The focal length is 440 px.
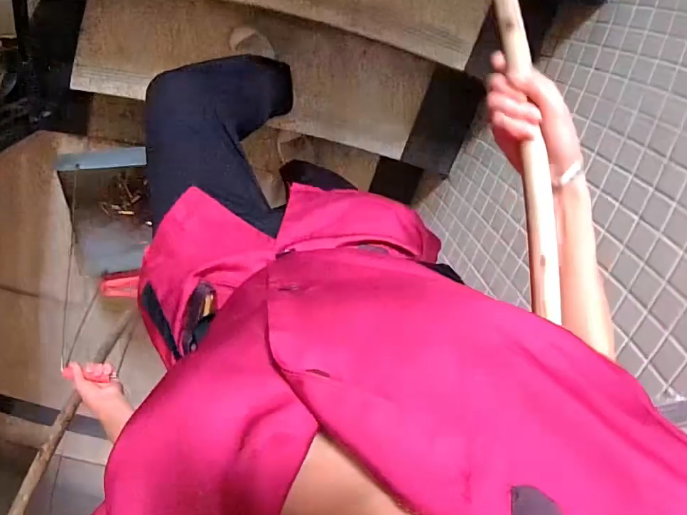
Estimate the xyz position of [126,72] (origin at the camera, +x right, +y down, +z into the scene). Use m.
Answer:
(-0.536, -0.451, 0.901)

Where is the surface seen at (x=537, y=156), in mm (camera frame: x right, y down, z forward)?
(160, -86, 331)

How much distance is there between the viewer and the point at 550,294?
319mm

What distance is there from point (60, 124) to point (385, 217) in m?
1.10

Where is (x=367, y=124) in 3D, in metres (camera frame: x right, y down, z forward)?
(0.056, -0.323, 1.021)

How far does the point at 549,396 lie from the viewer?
0.600 feet

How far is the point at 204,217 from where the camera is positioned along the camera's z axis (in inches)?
19.10

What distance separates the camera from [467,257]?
992mm

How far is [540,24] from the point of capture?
80.3cm

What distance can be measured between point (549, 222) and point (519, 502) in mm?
240

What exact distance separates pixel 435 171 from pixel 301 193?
742 millimetres

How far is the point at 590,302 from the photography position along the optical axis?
1.155 feet

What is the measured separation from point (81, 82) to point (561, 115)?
3.503 feet

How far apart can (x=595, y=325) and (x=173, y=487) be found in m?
0.36

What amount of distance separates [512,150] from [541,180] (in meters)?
0.04

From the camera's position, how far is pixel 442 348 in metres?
0.21

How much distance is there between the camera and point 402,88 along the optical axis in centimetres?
101.4

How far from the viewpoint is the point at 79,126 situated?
3.617 feet
